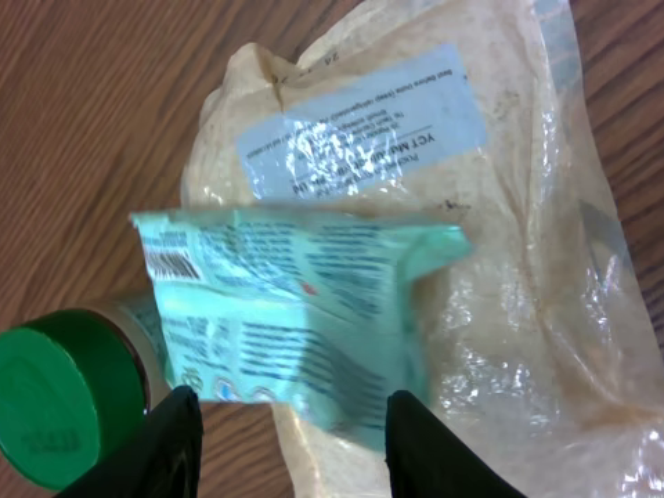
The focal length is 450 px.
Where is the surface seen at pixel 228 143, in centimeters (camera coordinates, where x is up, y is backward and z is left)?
(3.6, -15.1, 3.5)

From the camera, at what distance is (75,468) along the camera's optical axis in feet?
0.533

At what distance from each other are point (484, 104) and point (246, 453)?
0.202m

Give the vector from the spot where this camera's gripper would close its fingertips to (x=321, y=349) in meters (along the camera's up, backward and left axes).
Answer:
(0.003, -0.046, -0.003)

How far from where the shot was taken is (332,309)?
0.460ft

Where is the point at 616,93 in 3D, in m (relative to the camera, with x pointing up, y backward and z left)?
(0.053, -0.159, -0.097)

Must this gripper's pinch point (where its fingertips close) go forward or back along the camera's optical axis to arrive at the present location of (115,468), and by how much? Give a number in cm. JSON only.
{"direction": "back", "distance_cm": 3.5}

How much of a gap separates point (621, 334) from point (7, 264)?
1.086 feet

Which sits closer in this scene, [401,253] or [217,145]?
[401,253]

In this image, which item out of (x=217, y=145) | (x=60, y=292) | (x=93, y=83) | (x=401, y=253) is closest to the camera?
(x=401, y=253)

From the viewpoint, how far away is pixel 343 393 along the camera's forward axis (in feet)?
0.464

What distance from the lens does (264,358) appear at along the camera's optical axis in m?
0.147

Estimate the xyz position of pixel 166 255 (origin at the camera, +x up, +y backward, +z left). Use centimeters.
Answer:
(-0.2, -15.5, 5.9)

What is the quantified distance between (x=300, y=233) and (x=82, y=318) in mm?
98

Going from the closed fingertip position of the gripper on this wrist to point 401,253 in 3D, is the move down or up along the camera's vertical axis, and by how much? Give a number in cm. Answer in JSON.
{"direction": "up", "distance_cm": 3.3}

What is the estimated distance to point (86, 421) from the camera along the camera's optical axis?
6.09 inches

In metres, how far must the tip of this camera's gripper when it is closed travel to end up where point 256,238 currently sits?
0.060

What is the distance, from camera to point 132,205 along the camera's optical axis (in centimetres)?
23.6

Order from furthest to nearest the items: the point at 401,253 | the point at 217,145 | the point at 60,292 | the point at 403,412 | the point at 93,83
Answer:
1. the point at 60,292
2. the point at 93,83
3. the point at 217,145
4. the point at 401,253
5. the point at 403,412

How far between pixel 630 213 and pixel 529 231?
0.048m

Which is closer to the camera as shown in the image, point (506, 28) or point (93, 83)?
point (506, 28)

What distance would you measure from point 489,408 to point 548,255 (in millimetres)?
54

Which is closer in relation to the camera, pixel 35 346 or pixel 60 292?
pixel 35 346

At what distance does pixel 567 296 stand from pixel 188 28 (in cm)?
19.8

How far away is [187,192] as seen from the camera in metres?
0.161

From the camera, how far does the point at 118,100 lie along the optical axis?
0.750ft

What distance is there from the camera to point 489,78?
13.6 cm
